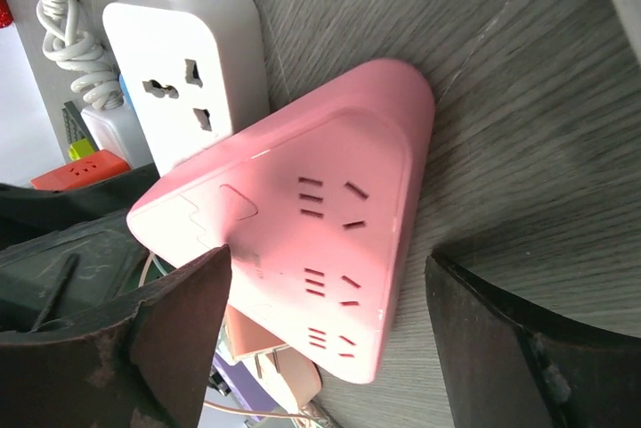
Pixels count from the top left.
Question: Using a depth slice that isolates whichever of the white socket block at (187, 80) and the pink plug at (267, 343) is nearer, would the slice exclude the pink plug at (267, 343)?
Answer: Yes.

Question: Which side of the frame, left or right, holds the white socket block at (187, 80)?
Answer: Left.

